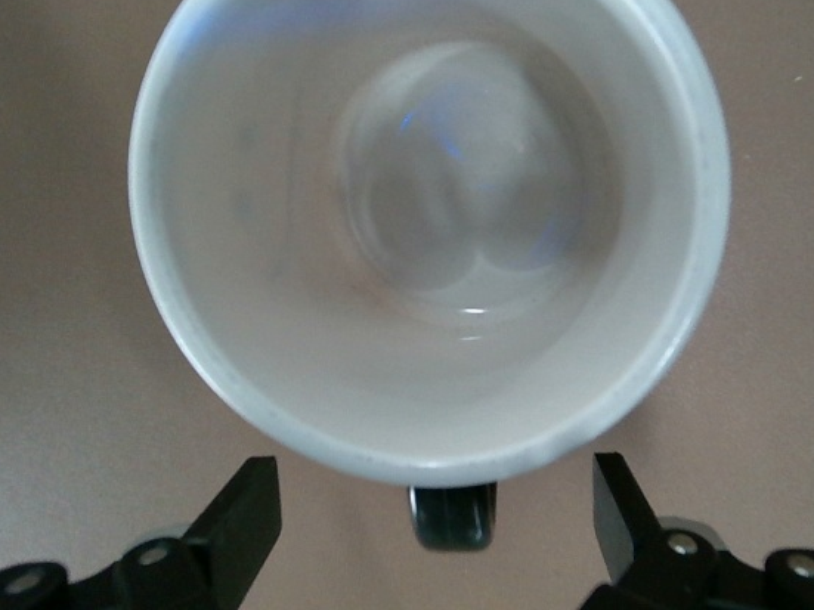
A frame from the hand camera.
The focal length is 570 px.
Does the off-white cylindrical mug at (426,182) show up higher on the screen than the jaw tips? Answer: Yes.
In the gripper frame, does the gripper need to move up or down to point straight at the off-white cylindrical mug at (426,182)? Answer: Up.
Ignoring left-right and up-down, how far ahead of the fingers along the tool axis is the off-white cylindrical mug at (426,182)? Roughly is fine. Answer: Around 0.02 metres.
